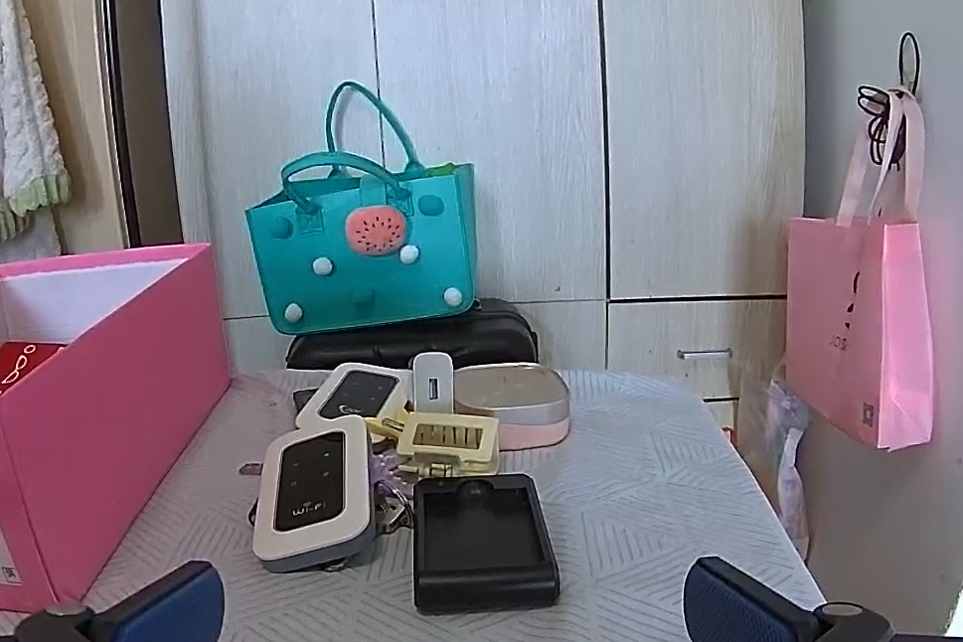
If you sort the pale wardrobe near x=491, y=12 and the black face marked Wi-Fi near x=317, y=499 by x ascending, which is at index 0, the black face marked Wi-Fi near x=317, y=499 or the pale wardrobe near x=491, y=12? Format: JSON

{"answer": "the black face marked Wi-Fi"}

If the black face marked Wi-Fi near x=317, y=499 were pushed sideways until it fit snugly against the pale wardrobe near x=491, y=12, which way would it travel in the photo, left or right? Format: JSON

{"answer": "right"}

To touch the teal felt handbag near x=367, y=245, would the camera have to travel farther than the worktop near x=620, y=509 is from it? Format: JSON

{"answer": "yes"}

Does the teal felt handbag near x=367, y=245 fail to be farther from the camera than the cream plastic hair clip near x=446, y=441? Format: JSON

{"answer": "no"}

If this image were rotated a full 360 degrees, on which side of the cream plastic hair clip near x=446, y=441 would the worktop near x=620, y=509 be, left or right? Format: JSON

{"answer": "right"}

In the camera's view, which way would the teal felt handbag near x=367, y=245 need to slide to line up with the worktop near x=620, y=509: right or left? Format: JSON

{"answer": "right"}

